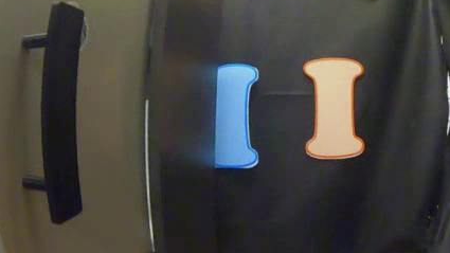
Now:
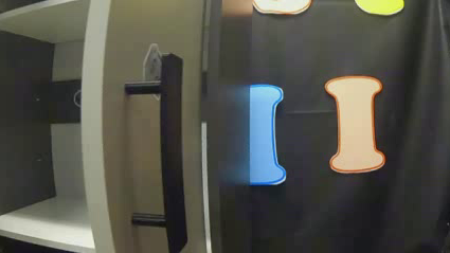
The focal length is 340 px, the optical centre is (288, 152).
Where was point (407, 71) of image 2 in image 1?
[391, 55]
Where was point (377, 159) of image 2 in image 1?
[356, 145]
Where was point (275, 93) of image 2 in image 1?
[250, 74]
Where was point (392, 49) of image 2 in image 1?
[376, 32]
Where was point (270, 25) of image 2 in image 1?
[248, 5]
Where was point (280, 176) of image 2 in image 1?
[252, 159]
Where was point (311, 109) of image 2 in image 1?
[288, 91]
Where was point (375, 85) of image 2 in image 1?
[356, 68]
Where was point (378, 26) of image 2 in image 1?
[363, 9]
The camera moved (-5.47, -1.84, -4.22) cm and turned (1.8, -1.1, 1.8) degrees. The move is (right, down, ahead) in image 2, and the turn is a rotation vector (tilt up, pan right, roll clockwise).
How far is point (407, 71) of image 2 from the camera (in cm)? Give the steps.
Same point in image 1: (391, 55)
Lens distortion: too large to triangulate
Depth ≈ 96.9 cm
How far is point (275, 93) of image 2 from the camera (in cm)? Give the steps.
Same point in image 1: (250, 74)
Lens distortion: too large to triangulate
Depth ≈ 92.4 cm
